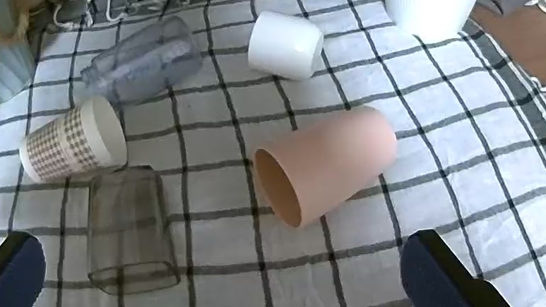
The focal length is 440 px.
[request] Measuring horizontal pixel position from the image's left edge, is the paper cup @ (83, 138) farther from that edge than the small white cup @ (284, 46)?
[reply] no
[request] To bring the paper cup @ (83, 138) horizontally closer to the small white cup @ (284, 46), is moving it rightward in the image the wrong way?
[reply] no
